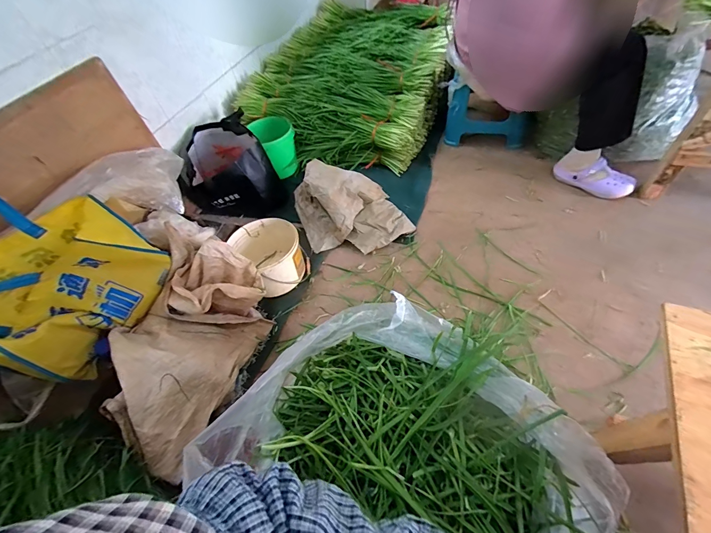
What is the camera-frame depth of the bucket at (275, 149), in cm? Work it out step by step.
Edge pixels: (258, 119), (293, 174)
True size across the line of sight: about 26.4 cm
Apparent size = sqrt((293 - 258)^2 + (174 - 119)^2) = 65 px
Focal length: about 330 px
Distance = focal length * true size / apparent size = 330 * 26.4 / 65 = 134.0 cm
